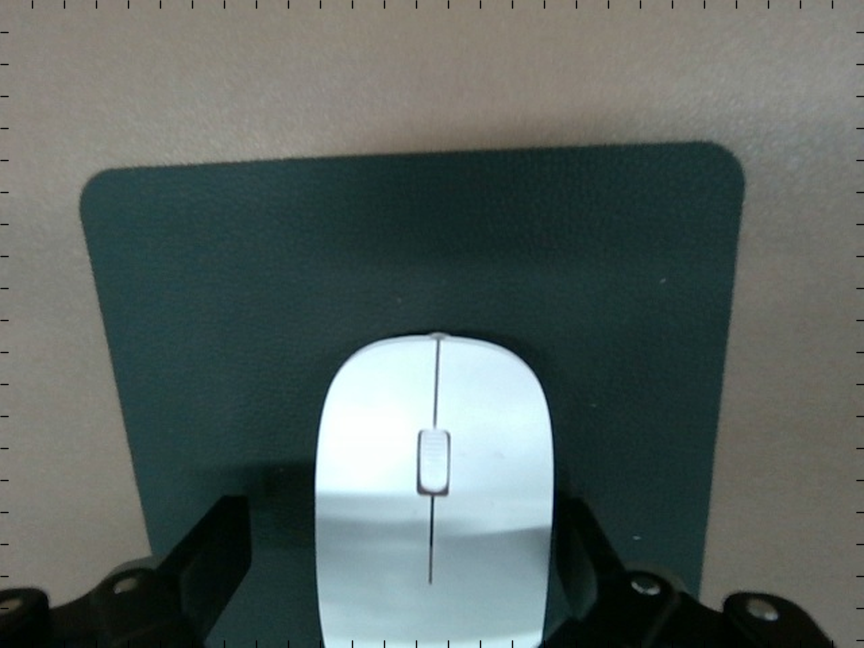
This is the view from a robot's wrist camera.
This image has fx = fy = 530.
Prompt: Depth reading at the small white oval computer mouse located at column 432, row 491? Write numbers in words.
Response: Five inches

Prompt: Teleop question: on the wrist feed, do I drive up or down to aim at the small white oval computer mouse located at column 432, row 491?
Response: Up

